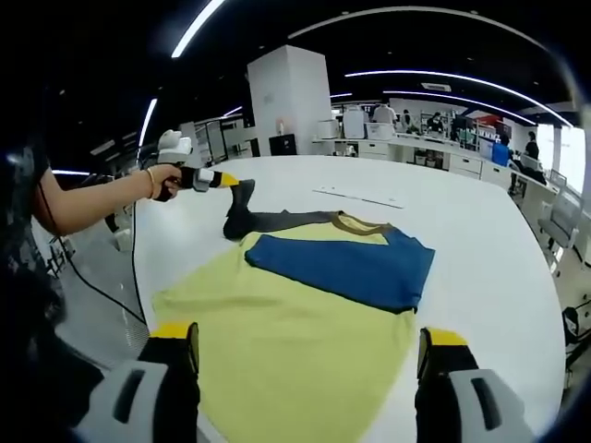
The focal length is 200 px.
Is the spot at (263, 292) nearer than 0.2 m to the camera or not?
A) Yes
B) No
B) No
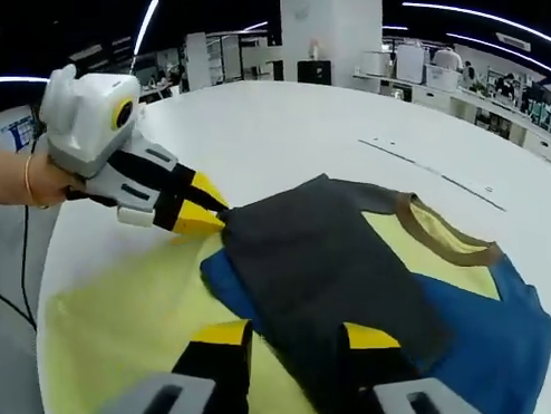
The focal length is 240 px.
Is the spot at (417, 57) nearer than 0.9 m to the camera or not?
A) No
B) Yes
A) No
